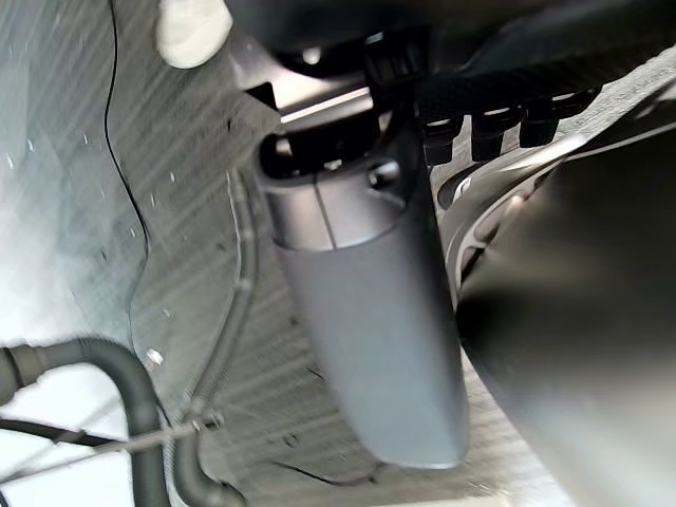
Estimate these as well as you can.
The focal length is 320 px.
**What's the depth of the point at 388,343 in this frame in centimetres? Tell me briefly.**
About 5.4 cm.

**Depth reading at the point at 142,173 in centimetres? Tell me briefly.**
85.6 cm from the camera.

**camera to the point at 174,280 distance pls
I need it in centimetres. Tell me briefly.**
Approximately 89.6 cm.

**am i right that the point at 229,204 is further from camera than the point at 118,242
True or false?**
False.

